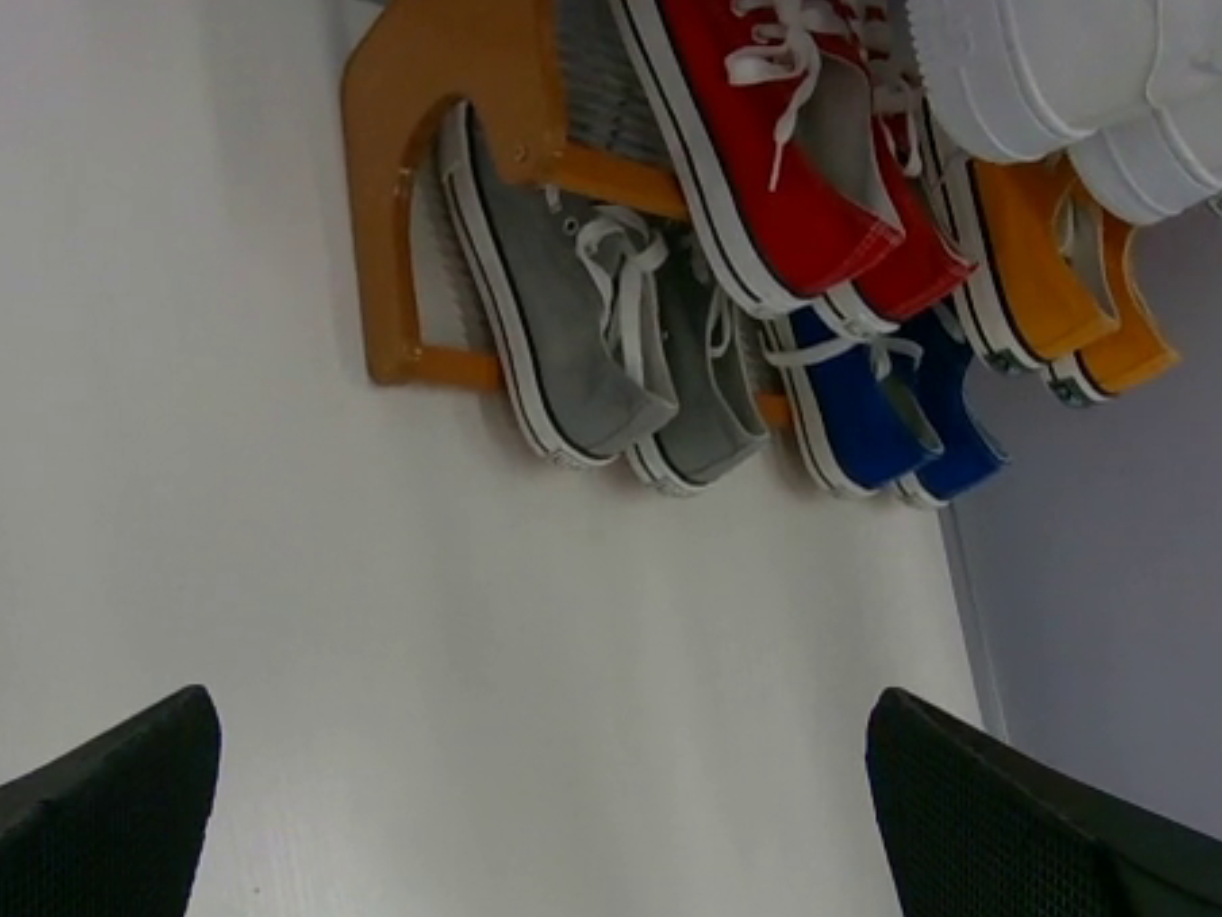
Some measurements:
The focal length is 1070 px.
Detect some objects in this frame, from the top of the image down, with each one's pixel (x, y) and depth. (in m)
1. gray sneaker: [563, 279], 0.558 m
2. orange sneaker: [1031, 304], 0.583 m
3. gray sneaker: [709, 344], 0.597 m
4. orange sneaker: [1136, 353], 0.612 m
5. blue sneaker: [936, 366], 0.726 m
6. blue sneaker: [858, 428], 0.688 m

